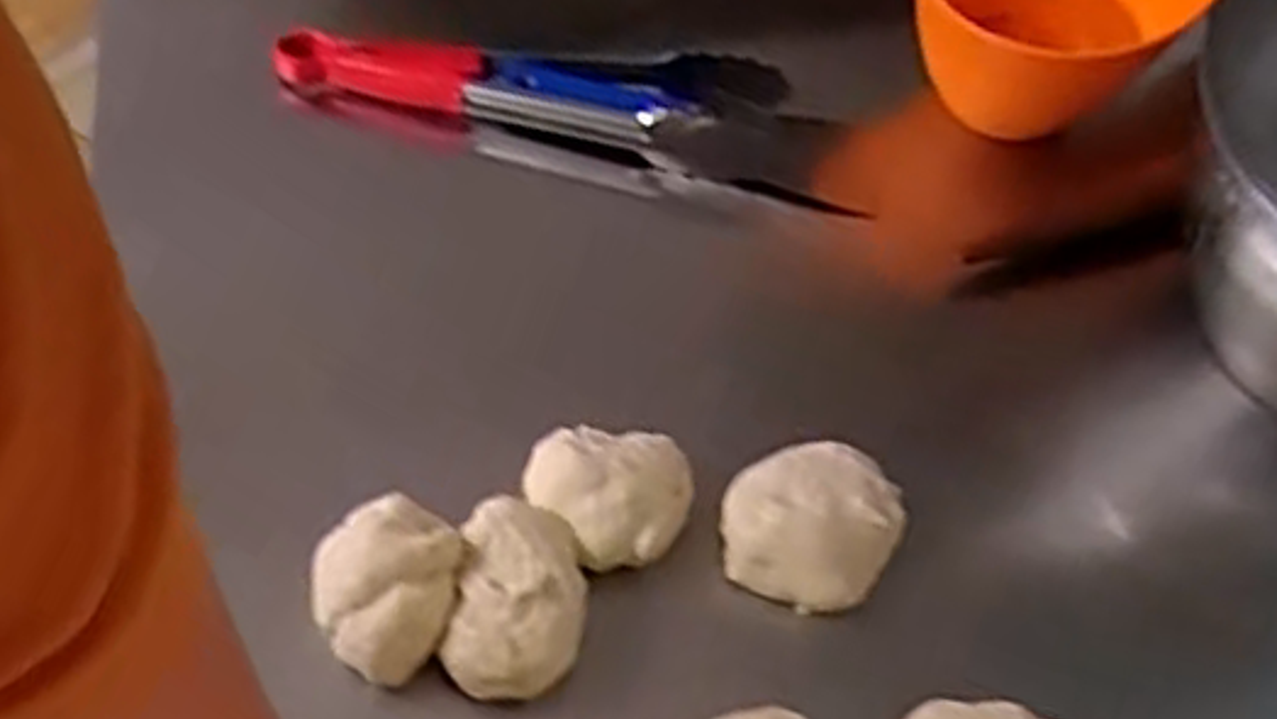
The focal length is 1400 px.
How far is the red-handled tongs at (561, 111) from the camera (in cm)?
83.2
